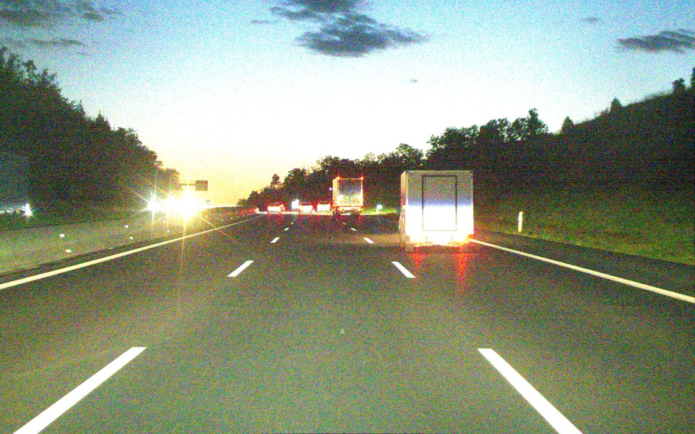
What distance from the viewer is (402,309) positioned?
1718 centimetres

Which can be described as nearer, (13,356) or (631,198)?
(13,356)

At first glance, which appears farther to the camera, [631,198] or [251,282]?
[631,198]

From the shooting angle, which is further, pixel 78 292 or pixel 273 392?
pixel 78 292

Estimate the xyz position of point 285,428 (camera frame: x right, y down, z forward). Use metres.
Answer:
(-0.40, 1.43, 8.25)

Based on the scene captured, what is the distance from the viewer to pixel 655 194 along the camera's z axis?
188 ft

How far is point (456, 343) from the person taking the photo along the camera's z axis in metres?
13.2

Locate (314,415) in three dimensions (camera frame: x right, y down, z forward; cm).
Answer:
(-22, 143, 879)

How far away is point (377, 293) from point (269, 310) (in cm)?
344

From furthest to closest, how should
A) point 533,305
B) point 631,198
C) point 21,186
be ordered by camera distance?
point 21,186
point 631,198
point 533,305

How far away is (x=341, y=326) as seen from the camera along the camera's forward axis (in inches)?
587

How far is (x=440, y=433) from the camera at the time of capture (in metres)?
8.11

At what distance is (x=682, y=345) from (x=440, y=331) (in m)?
2.70

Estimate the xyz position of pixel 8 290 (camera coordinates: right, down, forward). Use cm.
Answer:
(-538, 124, 1983)

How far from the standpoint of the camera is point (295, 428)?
8250 millimetres

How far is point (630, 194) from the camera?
63139mm

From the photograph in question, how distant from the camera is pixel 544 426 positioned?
8373mm

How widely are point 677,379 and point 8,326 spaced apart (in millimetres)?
8042

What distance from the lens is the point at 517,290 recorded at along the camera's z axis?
20.5 metres

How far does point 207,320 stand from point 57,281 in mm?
7506

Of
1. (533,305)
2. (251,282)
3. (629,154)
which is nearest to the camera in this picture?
(533,305)

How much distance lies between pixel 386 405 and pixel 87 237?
2552cm

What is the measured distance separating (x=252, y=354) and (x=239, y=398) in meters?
2.51
